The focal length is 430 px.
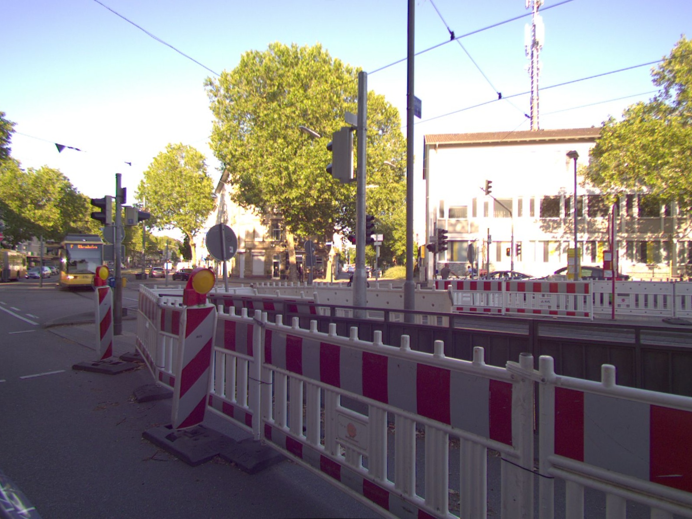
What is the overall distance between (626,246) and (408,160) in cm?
3905

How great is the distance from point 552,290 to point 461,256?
27563mm

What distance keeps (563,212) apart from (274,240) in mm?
31805

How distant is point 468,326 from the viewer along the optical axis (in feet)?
36.0

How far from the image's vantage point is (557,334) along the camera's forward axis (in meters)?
9.57

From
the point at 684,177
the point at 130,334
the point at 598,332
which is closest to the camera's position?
the point at 130,334

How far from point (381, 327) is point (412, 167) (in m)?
6.53

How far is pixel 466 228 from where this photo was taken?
38.0 meters

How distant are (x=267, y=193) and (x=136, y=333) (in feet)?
88.5

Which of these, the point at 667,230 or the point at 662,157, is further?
the point at 667,230

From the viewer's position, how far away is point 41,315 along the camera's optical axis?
12535 millimetres

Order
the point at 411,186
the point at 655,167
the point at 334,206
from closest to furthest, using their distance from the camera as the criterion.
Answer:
the point at 411,186
the point at 655,167
the point at 334,206

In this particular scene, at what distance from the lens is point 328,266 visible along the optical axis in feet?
164

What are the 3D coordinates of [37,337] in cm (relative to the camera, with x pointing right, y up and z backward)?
(-627, -153, -860)

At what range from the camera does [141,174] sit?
6075 cm

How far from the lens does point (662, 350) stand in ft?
25.8

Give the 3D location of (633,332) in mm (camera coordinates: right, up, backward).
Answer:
(6348, -1577, -9745)

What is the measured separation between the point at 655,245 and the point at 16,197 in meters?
78.7

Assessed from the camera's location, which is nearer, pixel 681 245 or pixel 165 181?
pixel 681 245

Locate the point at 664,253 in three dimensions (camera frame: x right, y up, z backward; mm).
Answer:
(25730, 503, -35763)

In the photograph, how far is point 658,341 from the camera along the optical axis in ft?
28.9

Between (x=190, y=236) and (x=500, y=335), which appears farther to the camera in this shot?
(x=190, y=236)

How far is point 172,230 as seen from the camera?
63.6 metres
